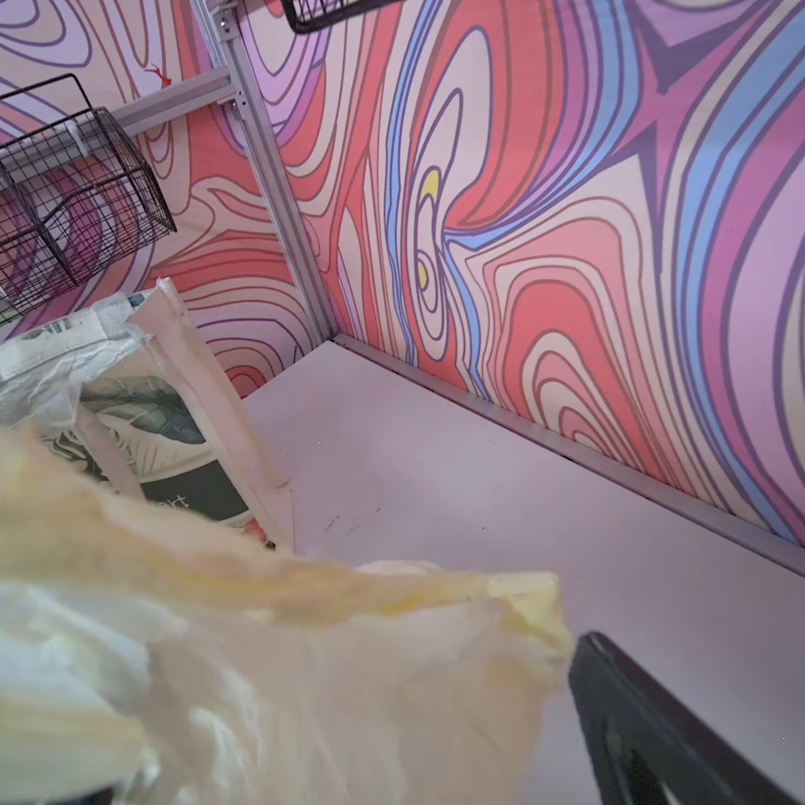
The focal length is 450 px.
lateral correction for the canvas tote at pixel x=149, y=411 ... left
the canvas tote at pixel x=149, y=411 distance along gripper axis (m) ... 0.241
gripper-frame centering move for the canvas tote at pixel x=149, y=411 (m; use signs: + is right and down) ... [-0.152, 0.072]
